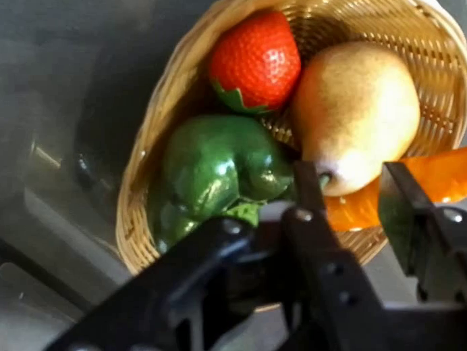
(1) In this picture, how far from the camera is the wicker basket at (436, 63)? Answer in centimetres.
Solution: 22.9 centimetres
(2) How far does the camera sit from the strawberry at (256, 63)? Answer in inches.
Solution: 8.3 inches
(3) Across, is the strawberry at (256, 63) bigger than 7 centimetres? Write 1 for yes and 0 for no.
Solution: 0
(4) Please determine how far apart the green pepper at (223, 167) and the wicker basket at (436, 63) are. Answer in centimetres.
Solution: 11.0 centimetres
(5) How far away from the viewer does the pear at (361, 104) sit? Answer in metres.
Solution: 0.209 metres
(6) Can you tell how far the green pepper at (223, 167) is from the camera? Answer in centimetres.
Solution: 20.7 centimetres
